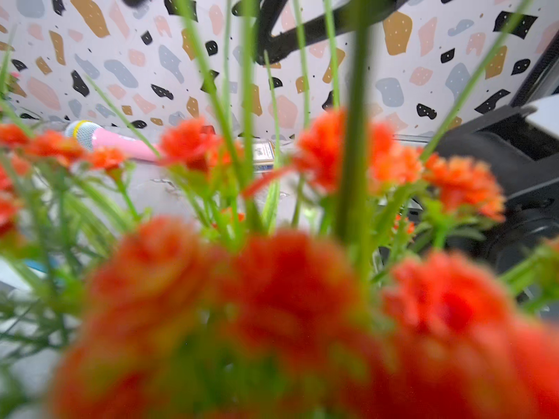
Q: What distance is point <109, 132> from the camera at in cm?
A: 34.6
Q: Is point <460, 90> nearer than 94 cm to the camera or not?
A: yes
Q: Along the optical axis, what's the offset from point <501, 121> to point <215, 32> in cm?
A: 22.1
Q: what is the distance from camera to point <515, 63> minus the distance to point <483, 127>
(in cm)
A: 26.5
